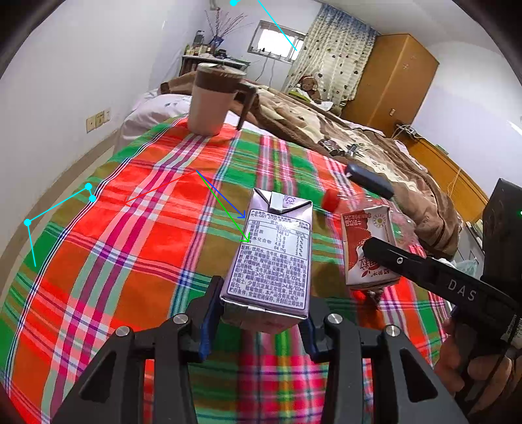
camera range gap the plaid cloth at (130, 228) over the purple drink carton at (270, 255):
6 cm
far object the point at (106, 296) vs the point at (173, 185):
the point at (173, 185)
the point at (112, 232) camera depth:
15 cm
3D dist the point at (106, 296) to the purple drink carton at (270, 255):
13 cm
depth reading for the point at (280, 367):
12 cm
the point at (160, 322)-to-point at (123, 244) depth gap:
3 cm
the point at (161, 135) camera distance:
30 cm
